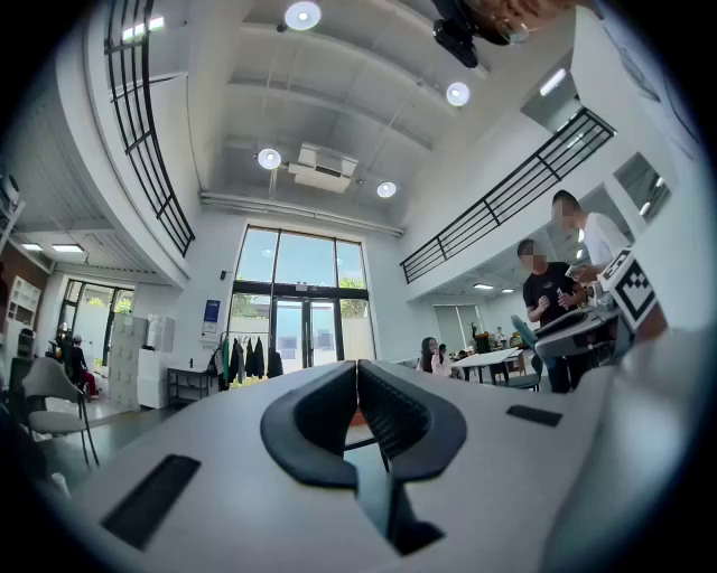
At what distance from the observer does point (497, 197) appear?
257.6cm

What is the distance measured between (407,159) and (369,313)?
14.609ft

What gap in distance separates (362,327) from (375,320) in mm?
396

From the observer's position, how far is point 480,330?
617.1 cm

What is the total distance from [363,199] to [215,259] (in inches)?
174.31

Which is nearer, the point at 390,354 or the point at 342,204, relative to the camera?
the point at 390,354

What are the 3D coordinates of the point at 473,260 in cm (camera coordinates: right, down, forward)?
(247.8, -47.8, 315.5)

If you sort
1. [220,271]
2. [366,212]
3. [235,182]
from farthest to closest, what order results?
[366,212]
[235,182]
[220,271]

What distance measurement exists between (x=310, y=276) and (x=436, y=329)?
13.404 feet

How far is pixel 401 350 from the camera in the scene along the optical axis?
412.8cm

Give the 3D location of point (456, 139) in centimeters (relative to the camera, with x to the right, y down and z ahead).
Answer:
(259.9, -374.4, 320.9)

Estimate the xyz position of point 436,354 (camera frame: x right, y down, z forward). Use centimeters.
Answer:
(82.7, 74.6, 158.0)

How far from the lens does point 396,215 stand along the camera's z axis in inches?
216.00

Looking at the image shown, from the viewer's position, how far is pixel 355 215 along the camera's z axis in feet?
16.341

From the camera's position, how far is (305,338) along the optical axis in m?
3.531

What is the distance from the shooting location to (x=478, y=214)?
3.050m

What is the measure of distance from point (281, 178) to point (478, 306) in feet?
29.354

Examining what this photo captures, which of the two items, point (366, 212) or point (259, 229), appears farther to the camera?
point (366, 212)

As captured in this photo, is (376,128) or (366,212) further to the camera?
(366,212)

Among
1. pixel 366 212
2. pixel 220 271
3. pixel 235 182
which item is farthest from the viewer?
pixel 366 212

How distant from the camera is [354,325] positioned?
4.172 m

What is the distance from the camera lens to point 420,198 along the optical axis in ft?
14.825

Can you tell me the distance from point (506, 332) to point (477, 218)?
574.1 centimetres
